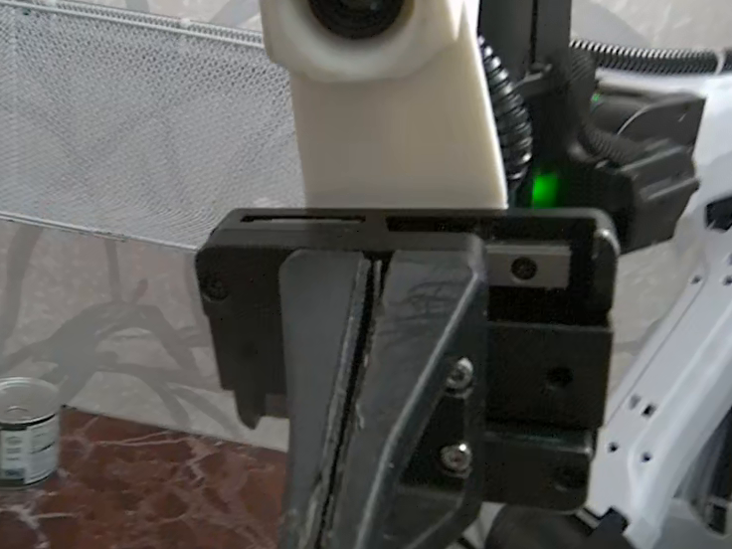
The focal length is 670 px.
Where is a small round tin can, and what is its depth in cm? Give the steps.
Position in the image: (17, 404)
Edge pixels: (13, 377), (23, 484)
Span in the image = √((23 − 13)² + (484 − 377)²) = 107 px
Physical span ≈ 9.1 cm
Depth = focal length × physical span / span in the image = 670 × 9.1 / 107 = 57.0 cm
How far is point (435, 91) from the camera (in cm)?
14.0
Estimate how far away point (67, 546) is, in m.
0.528
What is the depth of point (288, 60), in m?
0.134
